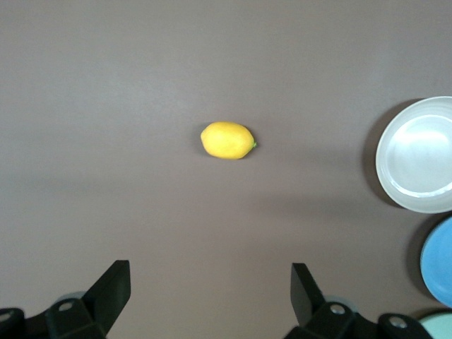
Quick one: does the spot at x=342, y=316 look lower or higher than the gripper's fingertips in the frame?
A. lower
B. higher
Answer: A.
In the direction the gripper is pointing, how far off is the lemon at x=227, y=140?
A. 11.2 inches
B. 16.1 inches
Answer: A.
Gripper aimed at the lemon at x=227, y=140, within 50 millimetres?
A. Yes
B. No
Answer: B.
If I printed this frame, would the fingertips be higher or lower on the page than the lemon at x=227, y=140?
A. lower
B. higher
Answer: A.
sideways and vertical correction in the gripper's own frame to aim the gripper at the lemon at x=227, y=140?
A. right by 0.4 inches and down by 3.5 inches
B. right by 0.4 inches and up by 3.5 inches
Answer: B.
